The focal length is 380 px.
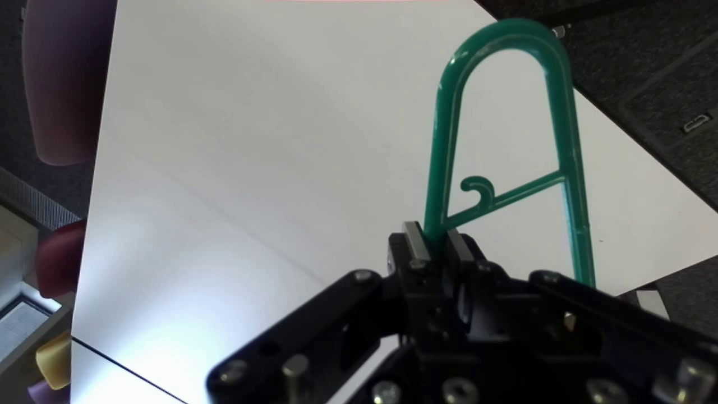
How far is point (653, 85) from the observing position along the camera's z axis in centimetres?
100.9

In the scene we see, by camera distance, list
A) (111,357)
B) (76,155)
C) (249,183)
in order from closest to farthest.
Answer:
1. (249,183)
2. (76,155)
3. (111,357)

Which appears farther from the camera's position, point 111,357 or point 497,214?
point 111,357

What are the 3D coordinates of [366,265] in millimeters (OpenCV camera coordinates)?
(22, 105, 631)

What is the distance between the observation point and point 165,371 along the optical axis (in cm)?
120.2

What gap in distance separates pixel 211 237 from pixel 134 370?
884 mm

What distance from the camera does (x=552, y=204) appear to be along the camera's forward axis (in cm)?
46.4

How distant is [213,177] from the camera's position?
61.2 cm

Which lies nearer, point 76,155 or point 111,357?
point 76,155

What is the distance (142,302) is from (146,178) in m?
0.45

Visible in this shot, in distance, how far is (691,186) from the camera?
414mm

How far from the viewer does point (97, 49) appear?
55.3 centimetres

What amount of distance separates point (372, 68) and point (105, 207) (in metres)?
0.62

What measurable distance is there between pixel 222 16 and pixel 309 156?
19.7cm

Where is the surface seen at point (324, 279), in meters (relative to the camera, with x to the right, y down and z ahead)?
(-0.052, 0.140, 0.689)

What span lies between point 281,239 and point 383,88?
33.0 cm

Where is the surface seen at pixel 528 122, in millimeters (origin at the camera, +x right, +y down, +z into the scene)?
(189, -85, 415)

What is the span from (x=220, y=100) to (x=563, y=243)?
488 mm

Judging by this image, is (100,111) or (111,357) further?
(111,357)

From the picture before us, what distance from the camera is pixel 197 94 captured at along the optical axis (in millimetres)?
523

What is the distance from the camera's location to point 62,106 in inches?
24.29

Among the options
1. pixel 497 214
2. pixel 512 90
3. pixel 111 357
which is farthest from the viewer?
pixel 111 357

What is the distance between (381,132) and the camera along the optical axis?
1.563 feet
